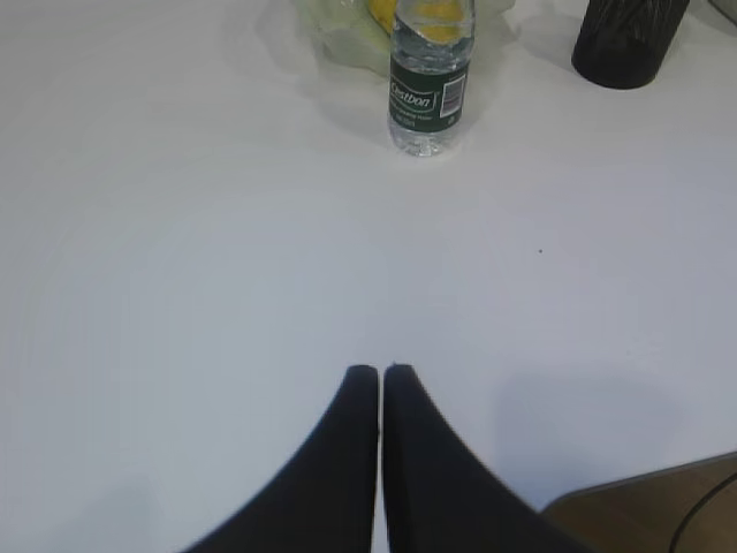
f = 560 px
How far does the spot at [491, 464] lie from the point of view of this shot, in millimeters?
327 millimeters

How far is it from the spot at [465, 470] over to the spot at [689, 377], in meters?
0.339 meters

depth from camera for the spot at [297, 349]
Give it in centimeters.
37.0 centimeters

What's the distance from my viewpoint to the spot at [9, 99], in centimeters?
52.4 centimeters

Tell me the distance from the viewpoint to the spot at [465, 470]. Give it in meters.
0.079 meters

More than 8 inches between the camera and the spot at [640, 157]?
Yes

